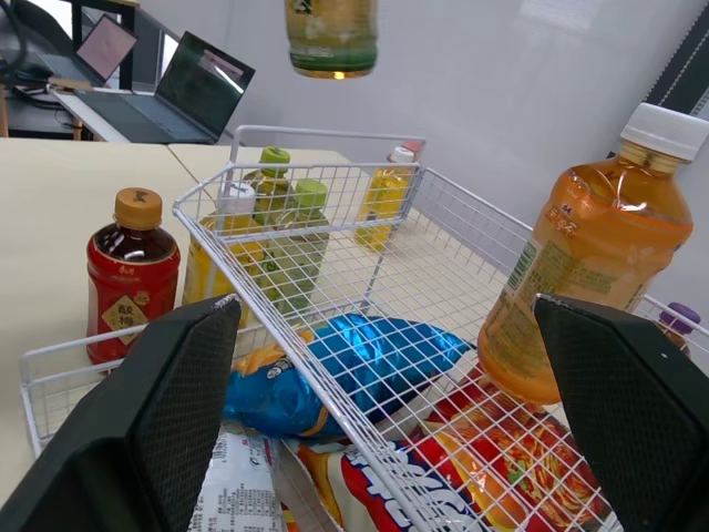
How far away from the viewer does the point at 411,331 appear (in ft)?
1.09

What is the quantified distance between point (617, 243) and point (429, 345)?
0.17 meters

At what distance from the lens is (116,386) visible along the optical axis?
0.203ft

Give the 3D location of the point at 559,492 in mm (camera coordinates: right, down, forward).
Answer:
(121, 131, 251)

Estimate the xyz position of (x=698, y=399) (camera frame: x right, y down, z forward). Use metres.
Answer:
(0.049, 0.018, 0.060)

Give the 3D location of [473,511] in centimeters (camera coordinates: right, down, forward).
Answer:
(6.6, 13.5, 23.9)

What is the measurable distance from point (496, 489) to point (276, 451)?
5.83 inches

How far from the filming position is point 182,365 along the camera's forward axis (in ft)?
0.23

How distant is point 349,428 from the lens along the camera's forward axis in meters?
0.16

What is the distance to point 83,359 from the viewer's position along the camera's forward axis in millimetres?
350

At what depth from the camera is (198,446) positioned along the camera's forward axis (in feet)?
0.25

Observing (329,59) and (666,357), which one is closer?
(666,357)

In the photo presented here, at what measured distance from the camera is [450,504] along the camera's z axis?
0.786 feet

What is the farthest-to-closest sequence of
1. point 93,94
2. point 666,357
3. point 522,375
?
point 93,94 → point 522,375 → point 666,357

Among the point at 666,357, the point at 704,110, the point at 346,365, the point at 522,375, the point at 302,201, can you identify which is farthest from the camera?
the point at 704,110

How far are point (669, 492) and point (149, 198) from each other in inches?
12.58

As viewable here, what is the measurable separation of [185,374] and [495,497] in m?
0.24

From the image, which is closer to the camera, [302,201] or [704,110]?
[302,201]

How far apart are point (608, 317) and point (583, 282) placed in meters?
0.13

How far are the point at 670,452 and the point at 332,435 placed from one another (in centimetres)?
25.8

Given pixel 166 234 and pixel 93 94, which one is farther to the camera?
pixel 93 94

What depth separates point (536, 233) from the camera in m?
0.22

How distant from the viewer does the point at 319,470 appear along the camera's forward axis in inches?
11.28
